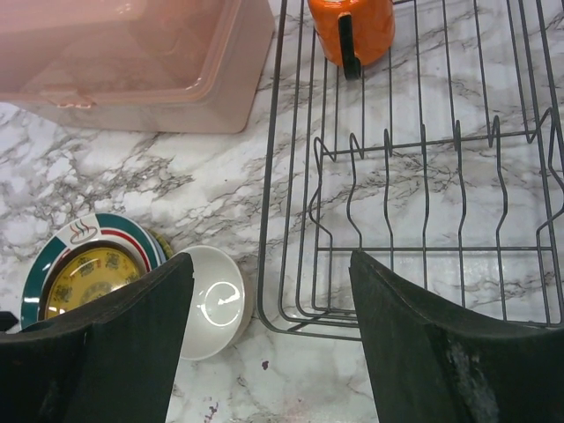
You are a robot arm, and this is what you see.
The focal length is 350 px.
Query: distance from camera to the cream-white bowl near (222,297)? Tell me briefly.
Result: It's roughly 411 mm from the lens.
Query: Approach-axis distance from fingertips to the orange mug near (355,30), please. Tell me briefly.
Result: Looks like 285 mm.
Query: My fingers vs the orange mug near (355,30): how far apart, left to right? Tell me briefly.
Result: 81 mm right, approximately.
